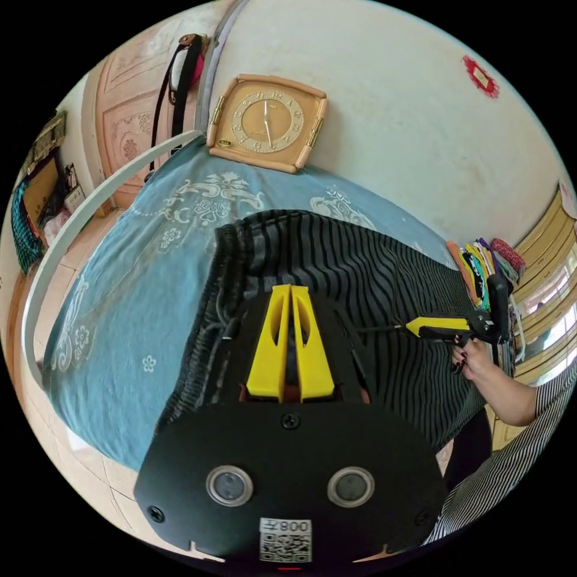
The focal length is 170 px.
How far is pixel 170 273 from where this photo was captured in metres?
0.280

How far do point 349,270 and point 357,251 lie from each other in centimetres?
10.9

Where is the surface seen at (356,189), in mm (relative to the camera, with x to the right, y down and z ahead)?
(326, -516, 710)

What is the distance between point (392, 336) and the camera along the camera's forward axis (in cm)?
32.6

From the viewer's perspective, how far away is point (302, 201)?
1.697ft

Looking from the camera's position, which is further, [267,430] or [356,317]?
[356,317]

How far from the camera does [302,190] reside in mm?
555

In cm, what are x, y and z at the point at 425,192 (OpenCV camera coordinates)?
(81.3, -60.9, 71.1)

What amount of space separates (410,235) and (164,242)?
96.9 centimetres

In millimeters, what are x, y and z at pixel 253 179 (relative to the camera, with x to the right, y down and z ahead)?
(-129, -397, 501)

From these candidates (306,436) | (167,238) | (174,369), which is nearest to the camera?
(306,436)

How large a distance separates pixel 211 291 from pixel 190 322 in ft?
0.247

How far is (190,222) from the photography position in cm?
34.9

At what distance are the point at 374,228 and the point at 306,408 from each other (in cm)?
68.6

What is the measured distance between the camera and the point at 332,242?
409mm

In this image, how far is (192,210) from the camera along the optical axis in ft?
1.206

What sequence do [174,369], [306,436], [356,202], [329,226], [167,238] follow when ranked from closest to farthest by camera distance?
1. [306,436]
2. [174,369]
3. [167,238]
4. [329,226]
5. [356,202]

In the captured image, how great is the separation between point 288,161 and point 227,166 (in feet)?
0.804

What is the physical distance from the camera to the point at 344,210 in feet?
1.889

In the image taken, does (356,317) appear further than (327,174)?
No

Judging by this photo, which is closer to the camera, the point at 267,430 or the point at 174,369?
the point at 267,430

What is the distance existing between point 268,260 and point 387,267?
356mm

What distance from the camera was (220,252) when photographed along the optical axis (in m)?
0.258
